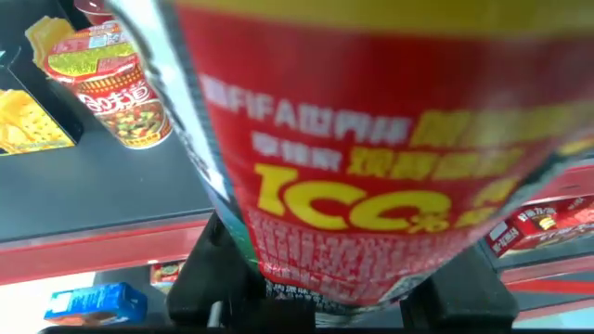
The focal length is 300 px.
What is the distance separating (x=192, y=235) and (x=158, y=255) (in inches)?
1.70

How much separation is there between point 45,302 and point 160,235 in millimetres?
451

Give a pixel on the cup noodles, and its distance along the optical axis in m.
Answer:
(116, 87), 0.273 m

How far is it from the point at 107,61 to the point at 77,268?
0.663ft

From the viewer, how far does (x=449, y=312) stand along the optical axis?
0.217 feet

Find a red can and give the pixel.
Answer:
[371, 138]

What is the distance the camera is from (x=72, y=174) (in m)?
0.328

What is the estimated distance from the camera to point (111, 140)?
0.356 metres

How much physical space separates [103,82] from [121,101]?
0.027 m

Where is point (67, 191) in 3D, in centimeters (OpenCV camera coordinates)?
(-23.6, 2.2, 31.5)

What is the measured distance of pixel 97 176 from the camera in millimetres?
325

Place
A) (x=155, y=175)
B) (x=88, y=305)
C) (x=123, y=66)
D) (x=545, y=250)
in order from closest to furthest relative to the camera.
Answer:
(x=123, y=66)
(x=155, y=175)
(x=88, y=305)
(x=545, y=250)

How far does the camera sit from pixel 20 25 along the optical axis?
0.370 m

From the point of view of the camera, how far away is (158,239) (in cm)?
29.7

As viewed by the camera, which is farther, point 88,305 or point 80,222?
point 88,305

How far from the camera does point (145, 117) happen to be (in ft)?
1.034

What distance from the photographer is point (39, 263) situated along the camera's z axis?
291 mm

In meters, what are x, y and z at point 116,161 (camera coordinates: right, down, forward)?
(-0.198, -0.009, 0.337)

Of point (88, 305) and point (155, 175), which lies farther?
point (88, 305)
